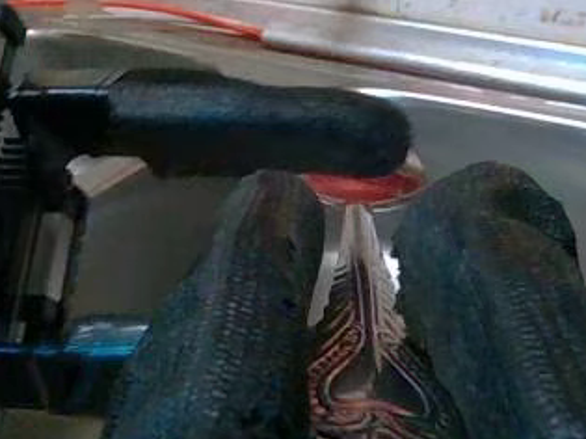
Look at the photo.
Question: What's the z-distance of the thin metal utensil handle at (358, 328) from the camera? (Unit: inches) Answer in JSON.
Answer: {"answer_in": 3.6}

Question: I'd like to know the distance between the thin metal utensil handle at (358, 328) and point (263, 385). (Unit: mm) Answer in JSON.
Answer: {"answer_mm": 30}

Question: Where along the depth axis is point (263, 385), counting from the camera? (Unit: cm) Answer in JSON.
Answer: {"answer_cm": 6.4}

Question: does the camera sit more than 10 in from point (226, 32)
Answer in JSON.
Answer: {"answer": true}

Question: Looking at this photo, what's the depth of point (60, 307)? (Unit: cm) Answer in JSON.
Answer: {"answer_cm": 16.9}

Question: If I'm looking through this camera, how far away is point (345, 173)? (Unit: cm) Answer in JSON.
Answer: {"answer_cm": 15.7}

